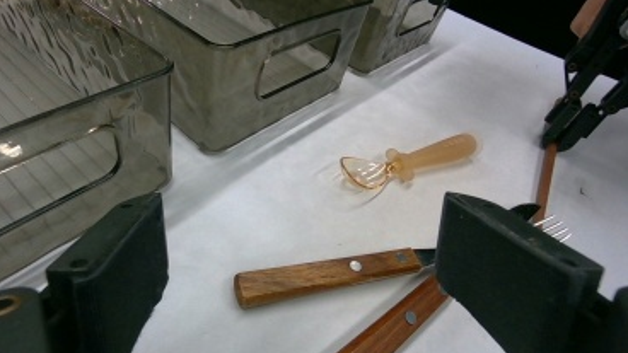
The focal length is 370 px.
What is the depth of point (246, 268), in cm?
19.0
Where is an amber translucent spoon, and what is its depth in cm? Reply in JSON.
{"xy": [369, 174], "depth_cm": 25.6}
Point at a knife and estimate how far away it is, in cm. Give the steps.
Location: (267, 285)
Endpoints: (332, 259), (338, 288)
Apparent size = √((338 − 332)² + (288 − 259)²) = 30 px
Actual size ≈ 1.4 cm
Depth = focal length × actual size / apparent size = 370 × 1.4 / 30 = 17.3 cm
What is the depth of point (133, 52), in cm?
18.4
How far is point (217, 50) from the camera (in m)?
0.18
